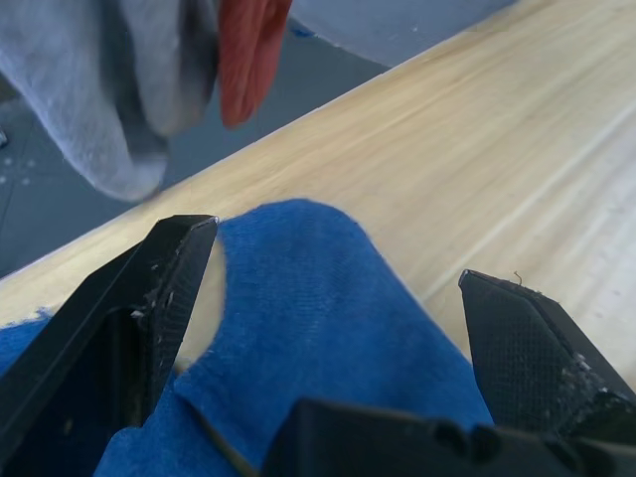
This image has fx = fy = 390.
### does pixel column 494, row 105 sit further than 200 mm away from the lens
yes

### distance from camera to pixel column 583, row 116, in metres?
0.233 m

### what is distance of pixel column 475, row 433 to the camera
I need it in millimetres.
55 mm

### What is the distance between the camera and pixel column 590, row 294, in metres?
0.184 m

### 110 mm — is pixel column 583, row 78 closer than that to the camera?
no

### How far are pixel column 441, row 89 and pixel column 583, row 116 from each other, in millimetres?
85 mm

